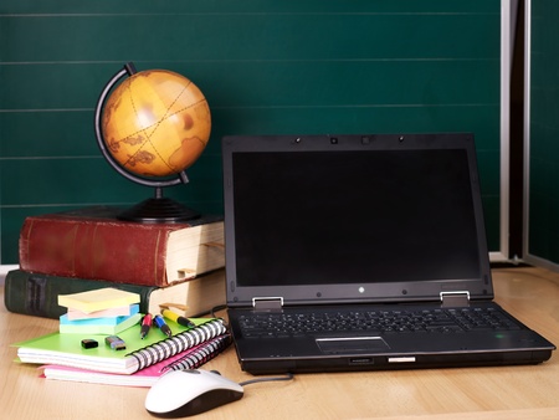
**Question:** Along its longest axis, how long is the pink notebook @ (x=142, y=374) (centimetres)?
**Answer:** Roughly 21.4 centimetres at its longest.

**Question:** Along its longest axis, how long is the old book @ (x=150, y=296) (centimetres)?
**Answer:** Roughly 29.9 centimetres at its longest.

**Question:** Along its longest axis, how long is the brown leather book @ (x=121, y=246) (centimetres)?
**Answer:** Roughly 27.6 centimetres at its longest.

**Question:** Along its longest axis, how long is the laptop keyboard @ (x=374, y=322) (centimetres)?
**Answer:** Roughly 34.9 centimetres at its longest.

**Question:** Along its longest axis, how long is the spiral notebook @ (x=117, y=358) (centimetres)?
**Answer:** Roughly 24.1 centimetres at its longest.

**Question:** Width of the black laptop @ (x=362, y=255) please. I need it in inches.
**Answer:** 13.2 inches, roughly.

